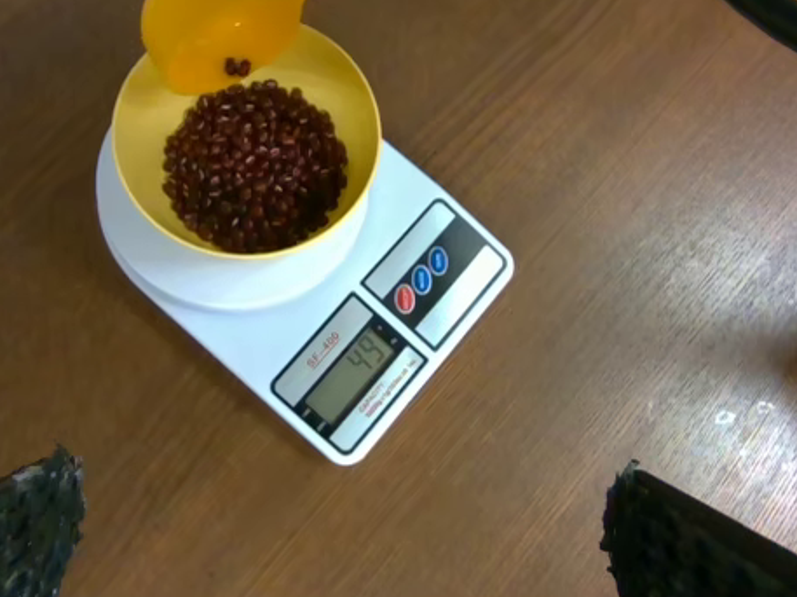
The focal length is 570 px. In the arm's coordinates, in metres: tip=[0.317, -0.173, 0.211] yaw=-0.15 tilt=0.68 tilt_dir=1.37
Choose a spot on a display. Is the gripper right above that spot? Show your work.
Display: pixel (339, 390)
Spot straight below the gripper: (333, 448)
Error right in the picture ≈ 0.002 m
Error up in the picture ≈ 0.030 m
Picture right, in the arm's axes = (cos(yaw), sin(yaw)) = (cos(-0.15), sin(-0.15)) = (0.989, -0.149)
Picture up, in the arm's axes = (-sin(yaw), cos(yaw)) = (0.149, 0.989)
Move = error right × picture right + error up × picture up = 0.002 × (0.989, -0.149) + 0.030 × (0.149, 0.989) = (0.006, 0.029) m
New position = tip + move = (0.317, -0.173) + (0.006, 0.029) = (0.323, -0.144) m
Distance to move = √(0.006² + 0.029²) = 0.030 m
Lined up (within 0.02 m)? 0.030 ≥ 0.02, so no
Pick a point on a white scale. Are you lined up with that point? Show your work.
White scale: pixel (335, 322)
Spot straight below the gripper: (333, 448)
Error right in the picture ≈ -0.001 m
Error up in the picture ≈ 0.066 m
Picture right, in the arm's axes = (cos(yaw), sin(yaw)) = (cos(-0.15), sin(-0.15)) = (0.989, -0.149)
Picture up, in the arm's axes = (-sin(yaw), cos(yaw)) = (0.149, 0.989)
Move = error right × picture right + error up × picture up = -0.001 × (0.989, -0.149) + 0.066 × (0.149, 0.989) = (0.009, 0.065) m
New position = tip + move = (0.317, -0.173) + (0.009, 0.065) = (0.326, -0.108) m
Distance to move = √(0.009² + 0.065²) = 0.066 m
Lined up (within 0.02 m)? 0.066 ≥ 0.02, so no
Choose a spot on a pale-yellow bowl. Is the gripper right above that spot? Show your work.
Pale-yellow bowl: pixel (314, 67)
Spot straight below the gripper: (333, 448)
Error right in the picture ≈ -0.014 m
Error up in the picture ≈ 0.186 m
Picture right, in the arm's axes = (cos(yaw), sin(yaw)) = (cos(-0.15), sin(-0.15)) = (0.989, -0.149)
Picture up, in the arm's axes = (-sin(yaw), cos(yaw)) = (0.149, 0.989)
Move = error right × picture right + error up × picture up = -0.014 × (0.989, -0.149) + 0.186 × (0.149, 0.989) = (0.014, 0.186) m
New position = tip + move = (0.317, -0.173) + (0.014, 0.186) = (0.331, 0.013) m
Distance to move = √(0.014² + 0.186²) = 0.187 m
Lined up (within 0.02 m)? 0.187 ≥ 0.02, so no
